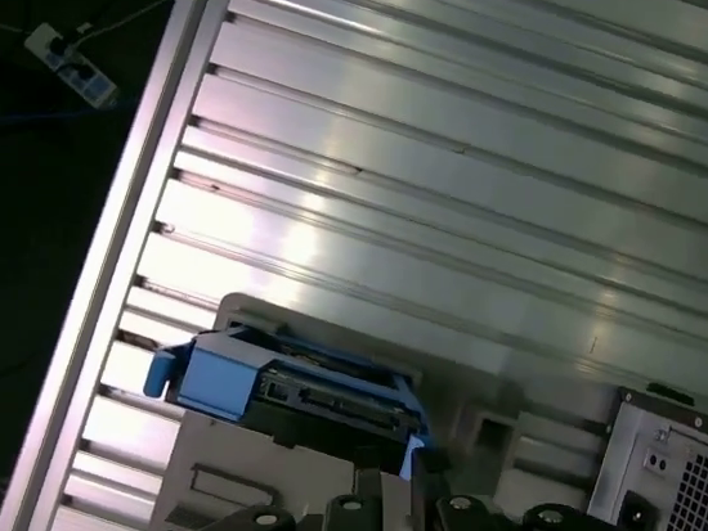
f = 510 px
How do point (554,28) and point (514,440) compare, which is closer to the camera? Point (514,440).
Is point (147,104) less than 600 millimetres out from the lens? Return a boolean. True
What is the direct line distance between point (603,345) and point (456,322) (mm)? 106 millimetres.
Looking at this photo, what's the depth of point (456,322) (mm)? 359 millimetres.
